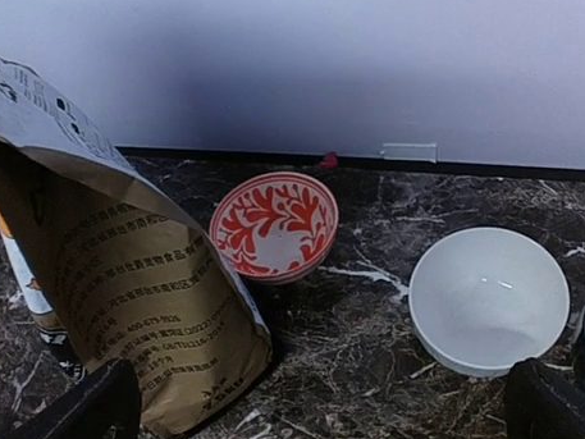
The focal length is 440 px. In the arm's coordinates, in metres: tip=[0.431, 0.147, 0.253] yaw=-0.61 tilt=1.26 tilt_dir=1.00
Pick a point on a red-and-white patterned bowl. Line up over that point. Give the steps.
Red-and-white patterned bowl: at (274, 225)
Where the gripper would land: below the image
Gap right in the image ≈ -0.068 m
Gap up in the image ≈ 0.212 m
Image right, in the arm's axes = (cos(yaw), sin(yaw)) = (cos(-0.61), sin(-0.61)) = (0.820, -0.573)
Image up, in the arm's axes = (-sin(yaw), cos(yaw)) = (0.573, 0.820)
Move = gap right * image right + gap up * image up = -0.068 * (0.820, -0.573) + 0.212 * (0.573, 0.820) = (0.066, 0.213) m
Target = tip + move = (0.431, 0.147) + (0.066, 0.213) = (0.497, 0.360) m
Distance to move = sqrt(0.066^2 + 0.213^2) = 0.223 m
Lined up before the move (within 0.02 m)? 0.223 >= 0.02, so no
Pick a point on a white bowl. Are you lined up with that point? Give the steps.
White bowl: at (488, 288)
Where the gripper would land: below the image
Gap right in the image ≈ 0.106 m
Gap up in the image ≈ 0.134 m
Image right, in the arm's axes = (cos(yaw), sin(yaw)) = (cos(-0.61), sin(-0.61)) = (0.820, -0.573)
Image up, in the arm's axes = (-sin(yaw), cos(yaw)) = (0.573, 0.820)
Move = gap right * image right + gap up * image up = 0.106 * (0.820, -0.573) + 0.134 * (0.573, 0.820) = (0.164, 0.049) m
Target = tip + move = (0.431, 0.147) + (0.164, 0.049) = (0.595, 0.196) m
Distance to move = sqrt(0.164^2 + 0.049^2) = 0.171 m
Lined up (within 0.02 m)? 0.171 >= 0.02, so no
